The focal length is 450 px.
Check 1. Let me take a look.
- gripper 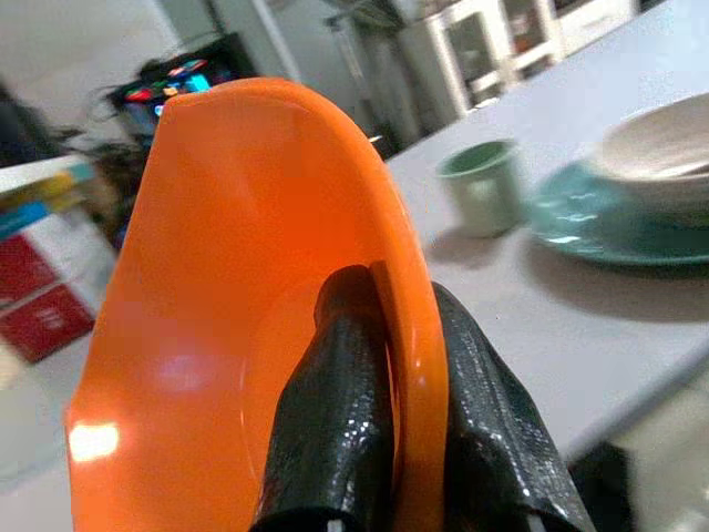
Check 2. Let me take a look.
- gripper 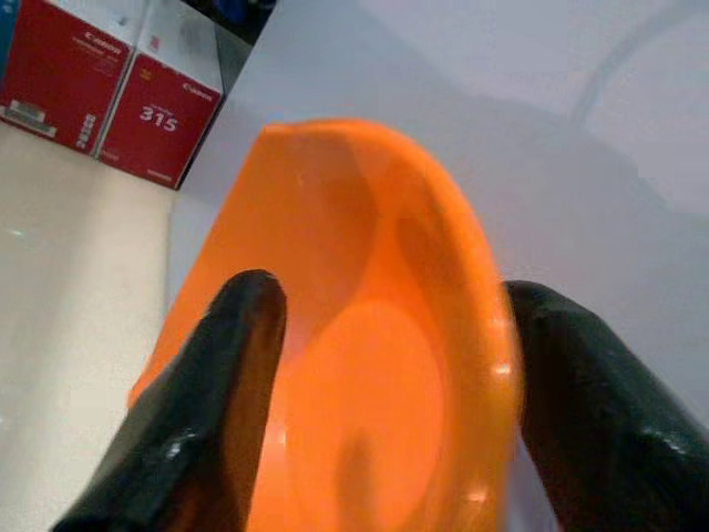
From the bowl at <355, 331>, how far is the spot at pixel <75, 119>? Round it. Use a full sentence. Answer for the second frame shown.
distance from the bowl at <355, 331> to the spot at pixel <75, 119> is roughly 51 centimeters
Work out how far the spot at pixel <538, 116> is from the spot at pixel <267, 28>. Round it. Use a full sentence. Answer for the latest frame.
A string stretched from the spot at pixel <538, 116> to the spot at pixel <267, 28> would measure 35 centimeters.
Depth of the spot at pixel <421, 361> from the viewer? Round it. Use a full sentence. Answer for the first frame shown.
Relative to the camera, the spot at pixel <421, 361> sits at a depth of 6 centimeters.
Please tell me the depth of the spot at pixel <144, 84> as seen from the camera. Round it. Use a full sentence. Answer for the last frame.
From the lens, the spot at pixel <144, 84> is about 50 centimeters away.
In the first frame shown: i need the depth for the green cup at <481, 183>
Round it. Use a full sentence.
Relative to the camera, the green cup at <481, 183> sits at a depth of 43 centimeters.
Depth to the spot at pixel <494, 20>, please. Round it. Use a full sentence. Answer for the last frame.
The camera sees the spot at pixel <494, 20> at a depth of 15 centimeters.
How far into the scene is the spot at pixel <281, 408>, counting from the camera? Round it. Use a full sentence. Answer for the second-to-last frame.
Relative to the camera, the spot at pixel <281, 408> sits at a depth of 6 centimeters.
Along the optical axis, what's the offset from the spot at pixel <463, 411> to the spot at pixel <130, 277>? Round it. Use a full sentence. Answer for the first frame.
The range offset of the spot at pixel <130, 277> beyond the spot at pixel <463, 411> is 12 centimeters.
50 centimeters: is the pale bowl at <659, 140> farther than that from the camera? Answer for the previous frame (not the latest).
No.
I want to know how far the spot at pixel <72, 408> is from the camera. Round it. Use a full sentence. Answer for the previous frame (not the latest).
The camera depth at the spot at pixel <72, 408> is 18 centimeters.
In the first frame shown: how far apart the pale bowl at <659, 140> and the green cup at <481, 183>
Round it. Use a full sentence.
The 3D distance between the pale bowl at <659, 140> and the green cup at <481, 183> comes to 15 centimeters.
